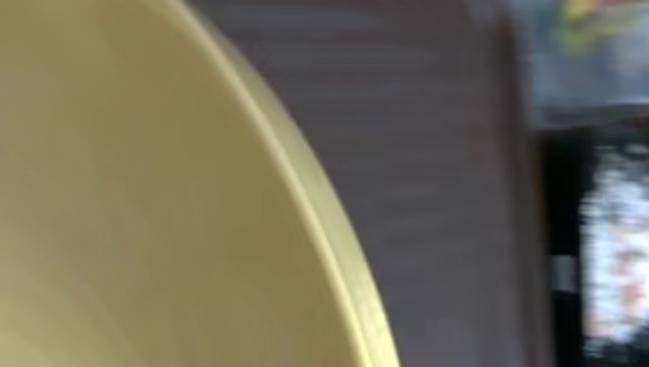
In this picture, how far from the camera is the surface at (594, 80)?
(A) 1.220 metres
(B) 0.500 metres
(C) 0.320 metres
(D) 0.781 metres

(B) 0.500 metres

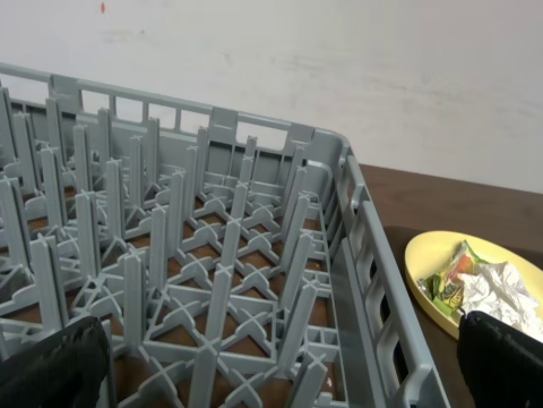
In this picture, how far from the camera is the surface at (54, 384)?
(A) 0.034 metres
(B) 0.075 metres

(B) 0.075 metres

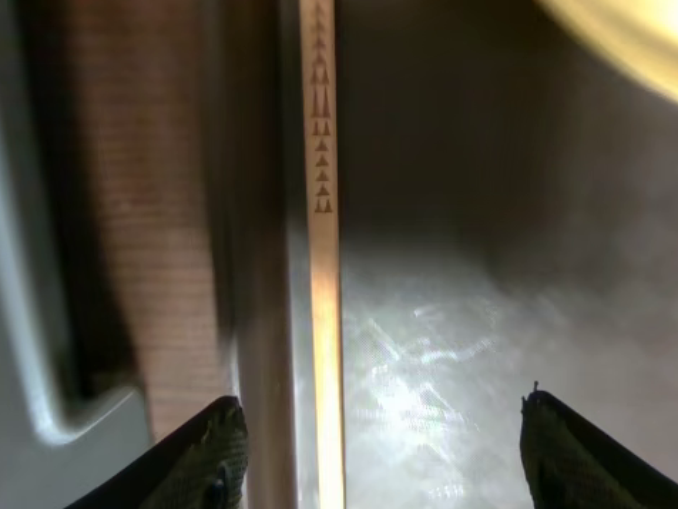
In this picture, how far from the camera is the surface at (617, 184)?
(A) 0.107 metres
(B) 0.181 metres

(A) 0.107 metres

